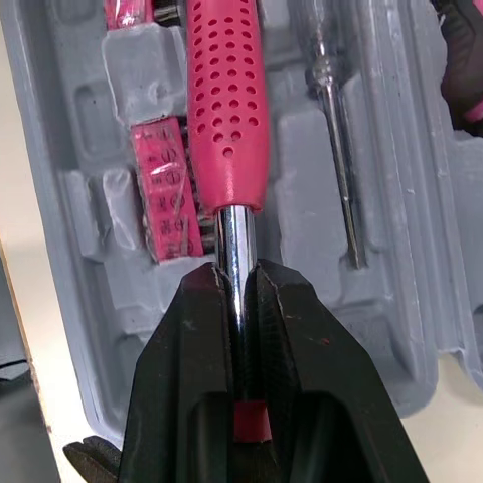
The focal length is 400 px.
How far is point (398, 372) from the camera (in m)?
0.124
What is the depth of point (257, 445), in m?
0.078
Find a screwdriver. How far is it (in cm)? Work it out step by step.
Position in the image: (227, 103)
Opposite edges: (201, 200), (264, 198)
Apparent size = √((264 − 201)² + (200 − 198)²) = 63 px
Actual size ≈ 1.7 cm
Distance = focal length × actual size ÷ apparent size = 400 × 1.7 ÷ 63 = 10.8 cm
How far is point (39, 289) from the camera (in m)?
0.156
